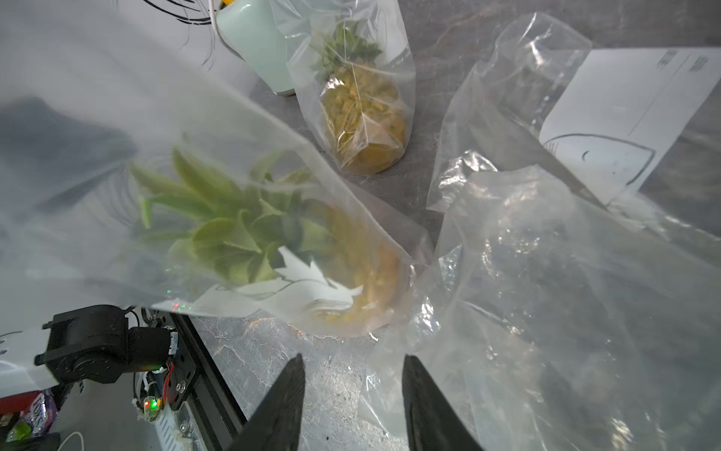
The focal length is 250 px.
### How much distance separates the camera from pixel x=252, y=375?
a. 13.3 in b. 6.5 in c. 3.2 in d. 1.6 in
a. 13.3 in

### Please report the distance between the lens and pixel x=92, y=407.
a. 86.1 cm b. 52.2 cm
b. 52.2 cm

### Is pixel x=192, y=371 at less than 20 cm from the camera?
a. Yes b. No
b. No

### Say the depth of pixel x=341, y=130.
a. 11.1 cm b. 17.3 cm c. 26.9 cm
c. 26.9 cm

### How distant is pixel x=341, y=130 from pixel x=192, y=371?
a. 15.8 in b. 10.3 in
a. 15.8 in

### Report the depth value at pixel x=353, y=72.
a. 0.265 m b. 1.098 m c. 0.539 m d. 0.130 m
a. 0.265 m

